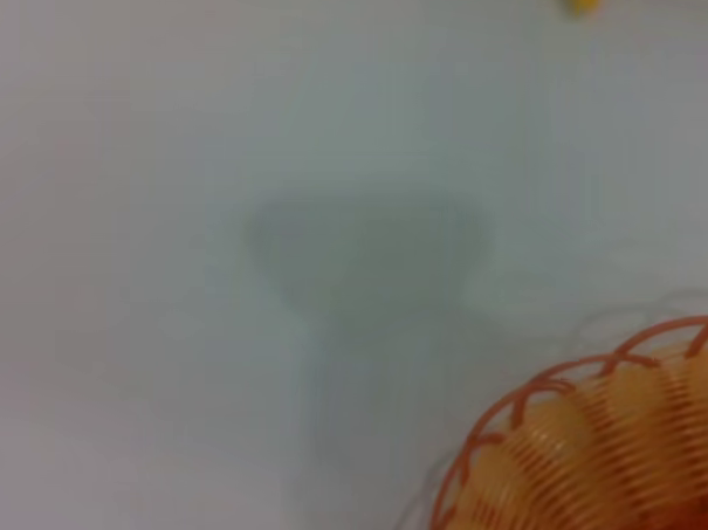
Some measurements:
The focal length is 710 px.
Input: How far does the camera sit from the surface at (x=81, y=272)? Tell me briefly.
Output: Depth: 34.7 cm.
Input: dist the surface at (x=81, y=272) to the surface at (x=409, y=80)? Tell me briefly.
Output: Roughly 18.7 cm in a straight line.
Input: I need to know: is the surface at (x=144, y=151) nearer the camera than the surface at (x=160, y=491) is?
Output: No
Input: how far the surface at (x=211, y=272) from the surface at (x=357, y=323)
Answer in a sentence.
Output: They're about 7.6 cm apart.
Input: Camera-to-surface at (x=409, y=80) range? Tell me briefly.
Output: Estimated at 36.1 cm.
Input: How far does the camera sit from the surface at (x=357, y=323)? Answer in a sentence.
Output: It's 31.4 cm away.
Input: What's the depth of the surface at (x=229, y=345) in this frame? Answer in a sentence.
Output: The surface at (x=229, y=345) sits about 31.9 cm away.
Input: Tell me the distance from the camera to the surface at (x=211, y=272). Tell me briefly.
Output: Roughly 33.6 cm from the viewpoint.
